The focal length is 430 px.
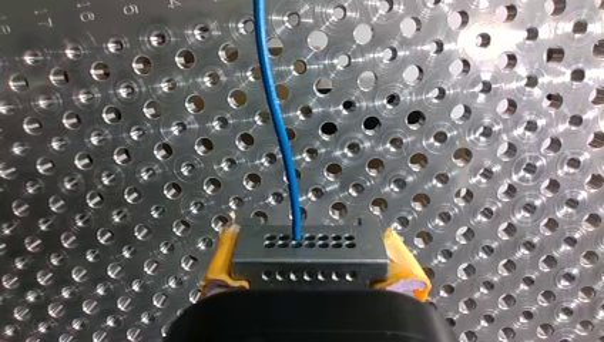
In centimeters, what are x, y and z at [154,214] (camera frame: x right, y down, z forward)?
(-7.5, 1.6, 21.7)

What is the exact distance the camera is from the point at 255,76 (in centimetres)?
19.8

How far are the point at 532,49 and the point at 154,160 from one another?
17.8cm

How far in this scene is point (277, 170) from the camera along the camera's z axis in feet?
0.679

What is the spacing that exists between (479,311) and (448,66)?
127mm

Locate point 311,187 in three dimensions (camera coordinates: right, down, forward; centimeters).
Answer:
(0.4, 0.2, 20.9)

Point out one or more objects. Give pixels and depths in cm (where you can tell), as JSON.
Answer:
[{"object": "blue cable", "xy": [278, 121]}, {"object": "connector", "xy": [311, 251]}, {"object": "table", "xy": [107, 143], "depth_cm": 20.7}]

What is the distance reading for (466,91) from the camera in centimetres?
19.2

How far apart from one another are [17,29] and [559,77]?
0.241 metres

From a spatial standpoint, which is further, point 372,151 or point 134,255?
point 134,255

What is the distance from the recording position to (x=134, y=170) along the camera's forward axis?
0.210 metres

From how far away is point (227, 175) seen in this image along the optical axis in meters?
0.209

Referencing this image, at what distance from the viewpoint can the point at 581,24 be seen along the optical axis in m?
0.182

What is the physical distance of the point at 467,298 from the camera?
225 millimetres

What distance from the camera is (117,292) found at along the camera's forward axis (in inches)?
9.12

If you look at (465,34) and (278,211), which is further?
(278,211)

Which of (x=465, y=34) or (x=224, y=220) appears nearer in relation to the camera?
(x=465, y=34)

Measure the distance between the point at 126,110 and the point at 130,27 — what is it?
1.46 inches
